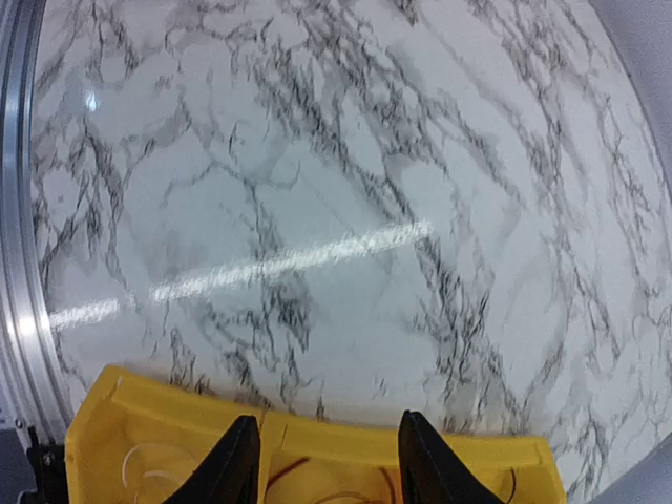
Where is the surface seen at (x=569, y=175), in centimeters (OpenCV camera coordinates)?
(24.1, -7.3, 30.1)

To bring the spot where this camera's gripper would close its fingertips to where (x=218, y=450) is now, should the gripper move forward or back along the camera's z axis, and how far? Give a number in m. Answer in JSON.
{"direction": "back", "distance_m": 0.020}

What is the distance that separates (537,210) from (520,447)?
20.8 centimetres

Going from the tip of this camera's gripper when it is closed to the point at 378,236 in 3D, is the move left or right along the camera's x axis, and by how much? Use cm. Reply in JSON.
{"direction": "right", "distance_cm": 3.8}

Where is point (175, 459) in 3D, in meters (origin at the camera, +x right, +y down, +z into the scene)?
(-0.122, 0.169, 0.241)

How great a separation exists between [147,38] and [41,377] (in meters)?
0.324

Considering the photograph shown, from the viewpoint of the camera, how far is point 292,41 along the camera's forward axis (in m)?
0.283

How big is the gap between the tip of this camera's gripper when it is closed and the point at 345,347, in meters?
0.173

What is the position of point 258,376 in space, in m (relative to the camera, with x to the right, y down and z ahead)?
(-0.051, 0.095, 0.257)

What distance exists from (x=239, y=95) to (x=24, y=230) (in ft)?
0.752

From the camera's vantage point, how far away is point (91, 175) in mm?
256

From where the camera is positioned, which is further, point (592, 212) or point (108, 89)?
point (592, 212)

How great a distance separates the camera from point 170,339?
0.828 feet

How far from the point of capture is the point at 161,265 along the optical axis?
25.7 centimetres

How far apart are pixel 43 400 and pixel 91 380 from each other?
67 millimetres

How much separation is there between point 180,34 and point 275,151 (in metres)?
0.155

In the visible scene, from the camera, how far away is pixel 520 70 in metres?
0.306

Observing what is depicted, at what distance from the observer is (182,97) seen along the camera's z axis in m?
0.269

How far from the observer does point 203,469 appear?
66 mm

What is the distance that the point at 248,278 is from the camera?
26.3 centimetres

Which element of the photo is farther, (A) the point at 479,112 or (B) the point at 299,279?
(A) the point at 479,112

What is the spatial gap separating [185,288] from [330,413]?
0.145m

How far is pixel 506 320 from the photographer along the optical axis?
280 mm

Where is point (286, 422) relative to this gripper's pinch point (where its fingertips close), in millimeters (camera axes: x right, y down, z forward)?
(-29, 64, 129)

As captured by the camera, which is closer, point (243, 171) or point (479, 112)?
point (243, 171)
